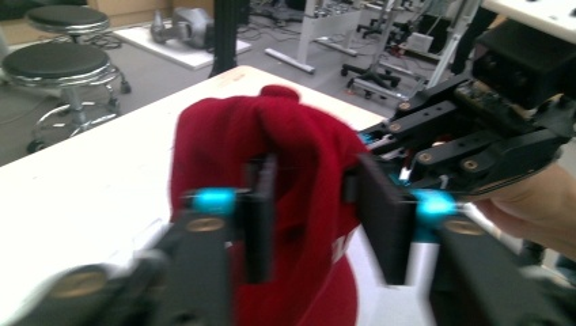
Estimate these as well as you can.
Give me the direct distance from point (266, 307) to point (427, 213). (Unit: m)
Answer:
I get 0.067 m.
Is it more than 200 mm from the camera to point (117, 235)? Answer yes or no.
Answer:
Yes
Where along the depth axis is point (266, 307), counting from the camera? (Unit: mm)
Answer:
107 mm or so.
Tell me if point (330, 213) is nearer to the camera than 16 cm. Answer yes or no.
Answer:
Yes
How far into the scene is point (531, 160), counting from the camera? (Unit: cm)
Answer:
15.6 cm, roughly.
